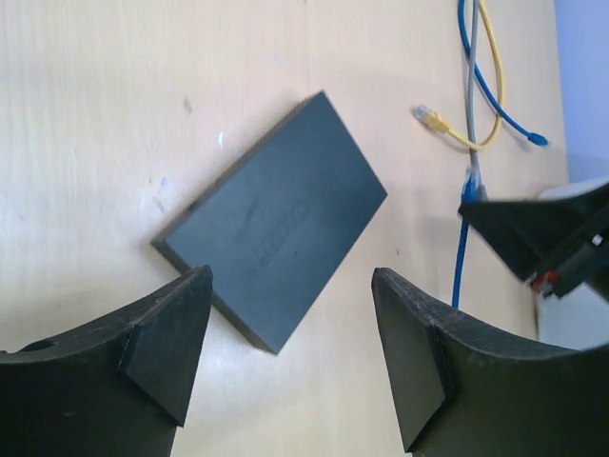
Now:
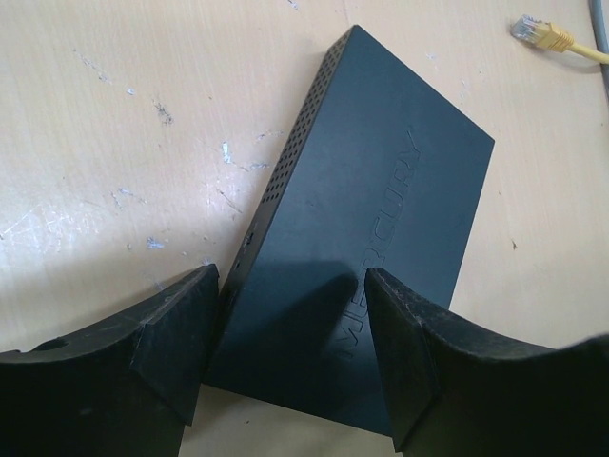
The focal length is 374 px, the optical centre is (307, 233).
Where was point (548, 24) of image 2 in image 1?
[435, 113]
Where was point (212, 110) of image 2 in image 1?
[216, 112]
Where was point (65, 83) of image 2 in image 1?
[133, 72]
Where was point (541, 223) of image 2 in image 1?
[418, 242]
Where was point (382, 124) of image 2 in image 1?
[320, 144]
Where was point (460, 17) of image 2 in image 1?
[380, 95]
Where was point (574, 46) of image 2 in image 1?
[450, 131]
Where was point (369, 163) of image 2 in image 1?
[309, 164]
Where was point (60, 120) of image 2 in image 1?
[125, 93]
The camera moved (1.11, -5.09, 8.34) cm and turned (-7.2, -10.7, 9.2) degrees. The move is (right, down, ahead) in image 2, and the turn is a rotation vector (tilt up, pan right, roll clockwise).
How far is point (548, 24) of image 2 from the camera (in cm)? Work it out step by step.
Match in image 1: (435, 113)
Lens distortion: small
Without the rotation = (435, 113) rotated by (7.2, 10.7, -9.2) degrees = (500, 17)
Disparity in x = 500 - 548 = -48 px
Pixels from centre = 500 - 307 = 193 px
Depth = (focal length * move right - pixels from centre * move ahead) / disparity = (374 * 1.11 - 193 * 8.34) / (-48) = (415.14 - 1609.62) / (-48) = -1194.48 / (-48) = 24.9 cm
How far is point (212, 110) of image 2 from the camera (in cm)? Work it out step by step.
Match in image 1: (216, 112)
Lens distortion: small
Without the rotation = (216, 112) rotated by (7.2, 10.7, -9.2) degrees = (263, 74)
Disparity in x = 263 - 212 = 51 px
Pixels from centre = 263 - 307 = -44 px
Depth = (focal length * move right - pixels from centre * move ahead) / disparity = (374 * 1.11 - (-44) * 8.34) / 51 = (415.14 - (-366.96)) / 51 = 782.1 / 51 = 15.3 cm
